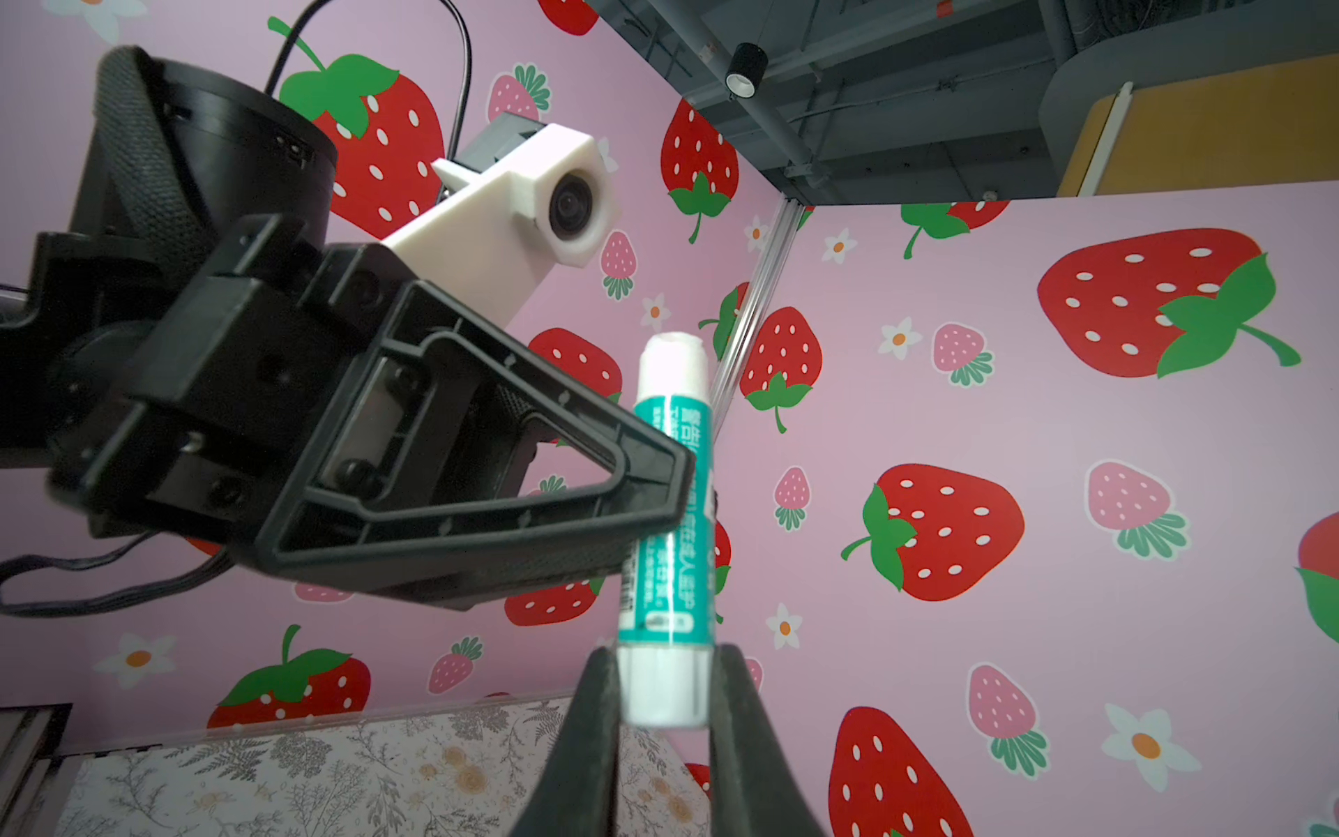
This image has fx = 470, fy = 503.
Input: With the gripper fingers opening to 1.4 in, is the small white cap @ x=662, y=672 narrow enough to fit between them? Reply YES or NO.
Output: YES.
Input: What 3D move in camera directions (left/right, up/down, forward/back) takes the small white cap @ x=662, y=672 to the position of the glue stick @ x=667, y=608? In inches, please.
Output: 0.0 in to the right; 0.4 in up; 0.1 in forward.
